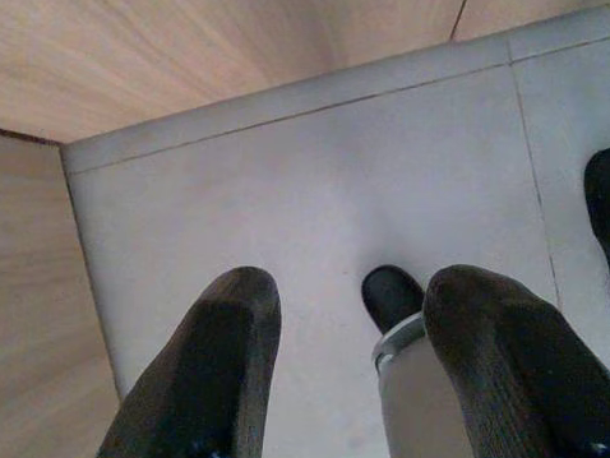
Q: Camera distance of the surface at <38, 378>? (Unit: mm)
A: Approximately 559 millimeters.
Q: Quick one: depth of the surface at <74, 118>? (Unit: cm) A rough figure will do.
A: Around 56 centimeters.
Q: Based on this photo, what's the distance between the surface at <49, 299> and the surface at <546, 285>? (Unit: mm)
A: About 588 millimeters.
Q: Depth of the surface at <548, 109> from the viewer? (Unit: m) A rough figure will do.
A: Close to 0.62 meters.
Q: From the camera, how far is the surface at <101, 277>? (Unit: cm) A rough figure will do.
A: 70 centimeters.
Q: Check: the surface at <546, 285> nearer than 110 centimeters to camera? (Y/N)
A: Y
